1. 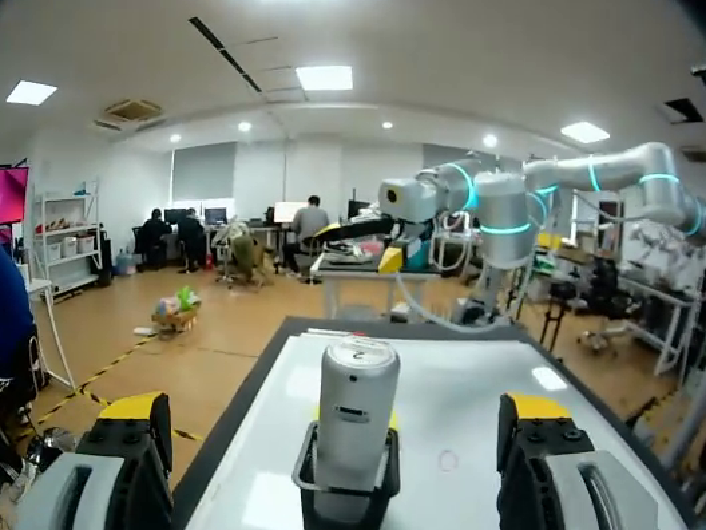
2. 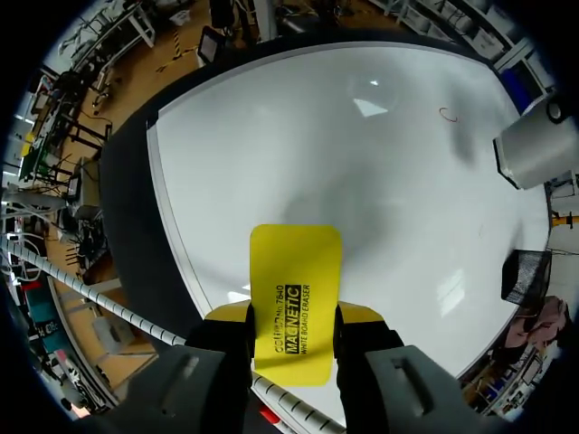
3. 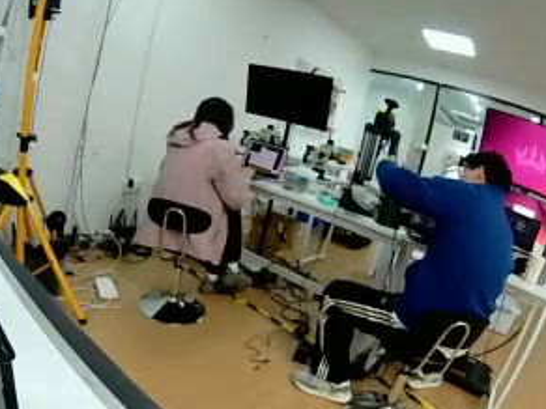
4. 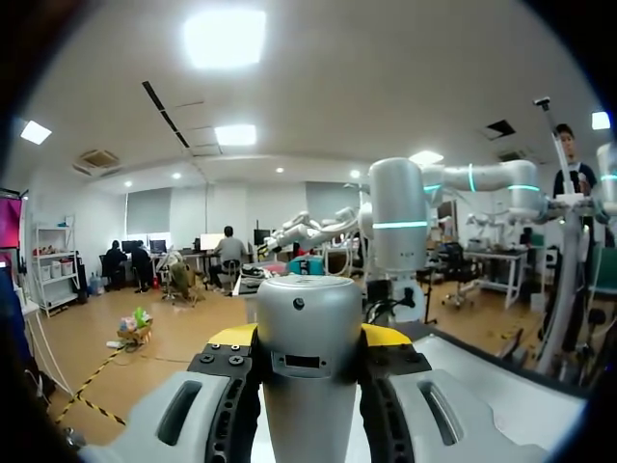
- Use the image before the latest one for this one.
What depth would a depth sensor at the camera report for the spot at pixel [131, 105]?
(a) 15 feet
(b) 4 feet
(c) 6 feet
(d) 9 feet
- d
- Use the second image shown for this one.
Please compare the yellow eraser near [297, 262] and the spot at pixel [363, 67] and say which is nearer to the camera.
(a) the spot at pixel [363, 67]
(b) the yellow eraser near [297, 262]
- b
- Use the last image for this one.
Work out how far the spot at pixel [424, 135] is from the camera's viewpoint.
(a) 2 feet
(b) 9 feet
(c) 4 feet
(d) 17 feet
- b
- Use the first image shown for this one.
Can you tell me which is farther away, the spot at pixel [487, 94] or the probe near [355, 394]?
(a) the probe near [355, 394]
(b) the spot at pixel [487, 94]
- b
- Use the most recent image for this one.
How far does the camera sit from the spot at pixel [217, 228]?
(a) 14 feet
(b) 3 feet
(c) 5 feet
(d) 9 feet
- a
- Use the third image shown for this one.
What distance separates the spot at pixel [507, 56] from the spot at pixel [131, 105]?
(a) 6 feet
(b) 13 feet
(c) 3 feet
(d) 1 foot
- b
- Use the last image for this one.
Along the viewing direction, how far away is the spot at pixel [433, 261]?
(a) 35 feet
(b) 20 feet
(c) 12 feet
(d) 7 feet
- d
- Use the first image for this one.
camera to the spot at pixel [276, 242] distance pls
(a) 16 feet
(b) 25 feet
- a
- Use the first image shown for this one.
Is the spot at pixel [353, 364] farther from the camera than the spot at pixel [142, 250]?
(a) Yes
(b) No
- b
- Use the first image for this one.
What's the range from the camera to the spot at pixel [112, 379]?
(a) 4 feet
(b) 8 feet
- a
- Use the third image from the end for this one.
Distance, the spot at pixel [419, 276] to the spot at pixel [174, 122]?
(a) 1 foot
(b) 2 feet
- a
